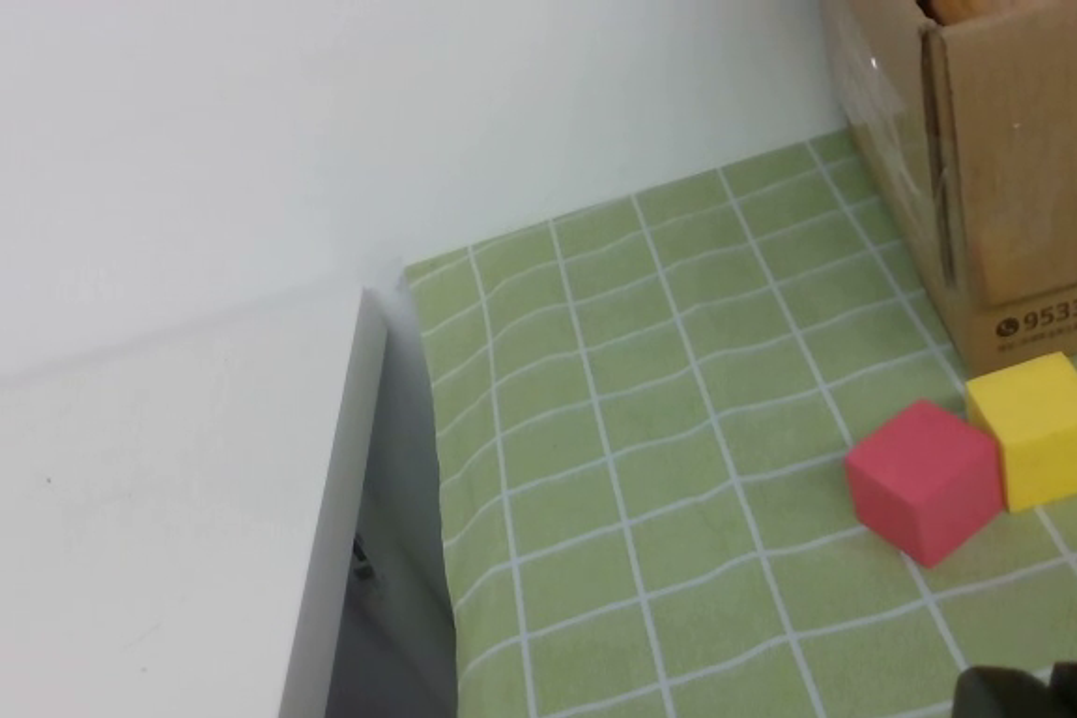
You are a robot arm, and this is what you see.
[request] Please work out how wide the red cube at pixel (x=924, y=477) is.
[reply] 58 millimeters
[request] distance from camera to the red cube at pixel (x=924, y=477)?
[reply] 411 millimeters
[request] The red cube at pixel (x=924, y=477) from the yellow cube at pixel (x=1049, y=425), distance?
[reply] 49 millimeters
[request] How far does the camera sit from the yellow cube at pixel (x=1049, y=425)?
[reply] 411 millimeters
